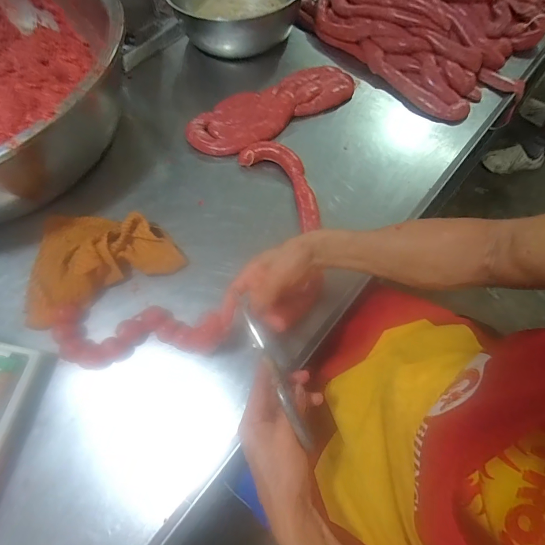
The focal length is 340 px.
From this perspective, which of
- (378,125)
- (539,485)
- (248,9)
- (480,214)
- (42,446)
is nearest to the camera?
(539,485)

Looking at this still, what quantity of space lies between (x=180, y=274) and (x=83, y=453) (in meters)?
0.29

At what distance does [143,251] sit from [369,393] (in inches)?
16.17

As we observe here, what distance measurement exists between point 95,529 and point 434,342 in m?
0.50

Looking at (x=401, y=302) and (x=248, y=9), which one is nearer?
(x=401, y=302)

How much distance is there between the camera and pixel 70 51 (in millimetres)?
767

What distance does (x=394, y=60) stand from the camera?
73.6 centimetres

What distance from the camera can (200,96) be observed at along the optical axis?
82.6 centimetres

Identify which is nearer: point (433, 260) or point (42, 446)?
point (433, 260)

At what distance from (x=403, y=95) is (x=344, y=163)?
23.6cm

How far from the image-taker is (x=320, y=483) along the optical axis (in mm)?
435

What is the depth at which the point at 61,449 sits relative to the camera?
1.534 feet

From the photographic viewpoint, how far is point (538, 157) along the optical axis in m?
1.54

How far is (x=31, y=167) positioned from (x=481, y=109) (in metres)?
0.88

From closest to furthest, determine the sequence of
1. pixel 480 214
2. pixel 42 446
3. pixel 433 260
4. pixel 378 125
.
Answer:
pixel 433 260
pixel 42 446
pixel 378 125
pixel 480 214

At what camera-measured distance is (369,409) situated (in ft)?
1.45

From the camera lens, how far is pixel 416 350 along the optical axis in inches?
17.33

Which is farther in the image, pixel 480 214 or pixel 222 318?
pixel 480 214

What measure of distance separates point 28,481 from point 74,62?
0.84 metres

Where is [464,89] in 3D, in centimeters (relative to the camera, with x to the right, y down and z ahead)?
(40.9, -38.9, 71.9)

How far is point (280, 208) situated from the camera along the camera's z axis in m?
0.62

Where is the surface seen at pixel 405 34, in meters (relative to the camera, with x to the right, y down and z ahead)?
(0.285, -0.511, 0.725)

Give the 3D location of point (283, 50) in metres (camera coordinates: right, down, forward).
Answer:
(0.027, -0.537, 0.818)
